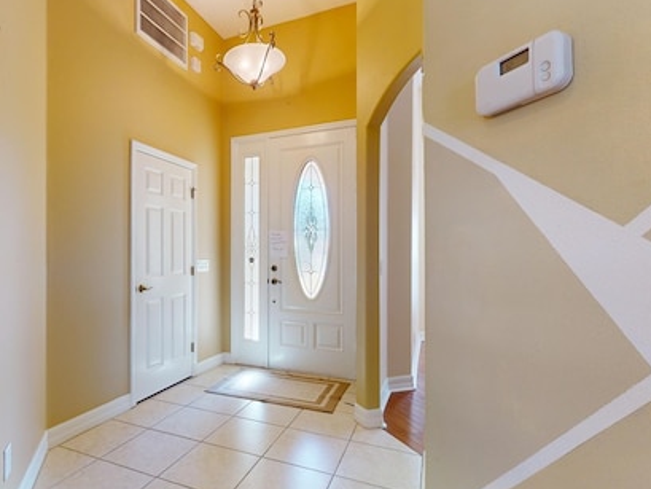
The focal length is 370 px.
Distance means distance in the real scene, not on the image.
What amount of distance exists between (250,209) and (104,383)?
2.23 m

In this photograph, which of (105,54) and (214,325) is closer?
(105,54)

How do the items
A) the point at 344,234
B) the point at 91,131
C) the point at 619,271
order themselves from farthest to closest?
the point at 344,234, the point at 91,131, the point at 619,271

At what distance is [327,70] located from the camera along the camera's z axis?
3795 mm

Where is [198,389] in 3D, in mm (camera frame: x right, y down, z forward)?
(-1164, 1308, 3170)

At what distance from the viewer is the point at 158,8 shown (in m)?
3.10

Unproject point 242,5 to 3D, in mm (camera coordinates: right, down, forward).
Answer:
(-845, -2325, 3637)

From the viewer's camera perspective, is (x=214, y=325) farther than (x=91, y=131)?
Yes

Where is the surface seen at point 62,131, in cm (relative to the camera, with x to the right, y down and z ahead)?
(-169, -73, 215)

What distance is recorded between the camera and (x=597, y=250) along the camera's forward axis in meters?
0.67

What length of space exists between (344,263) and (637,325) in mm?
3131

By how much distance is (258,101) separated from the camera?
3993mm

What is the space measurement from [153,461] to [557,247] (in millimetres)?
2275

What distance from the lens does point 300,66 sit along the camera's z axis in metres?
3.88

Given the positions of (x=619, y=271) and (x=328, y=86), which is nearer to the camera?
(x=619, y=271)

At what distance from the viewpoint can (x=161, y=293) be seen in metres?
3.10

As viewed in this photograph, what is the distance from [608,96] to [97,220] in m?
2.73

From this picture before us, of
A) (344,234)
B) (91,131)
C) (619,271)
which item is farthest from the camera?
(344,234)

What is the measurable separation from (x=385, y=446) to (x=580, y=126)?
90.6 inches

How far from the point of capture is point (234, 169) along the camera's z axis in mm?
4037

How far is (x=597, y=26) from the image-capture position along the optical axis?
2.24ft

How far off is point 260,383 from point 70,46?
3061mm

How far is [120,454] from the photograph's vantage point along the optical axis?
2.02 m
